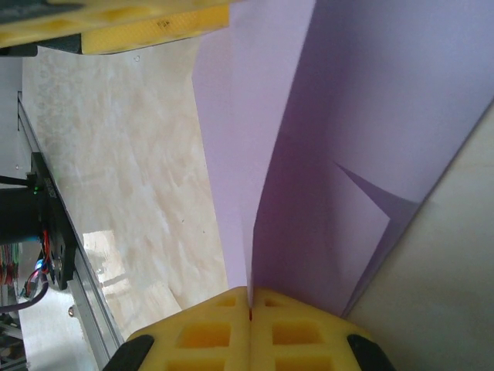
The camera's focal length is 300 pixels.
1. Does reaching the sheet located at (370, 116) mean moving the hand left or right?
right
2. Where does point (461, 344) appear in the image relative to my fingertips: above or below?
below
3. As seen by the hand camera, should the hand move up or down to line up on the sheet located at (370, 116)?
up
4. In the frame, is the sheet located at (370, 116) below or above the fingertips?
above
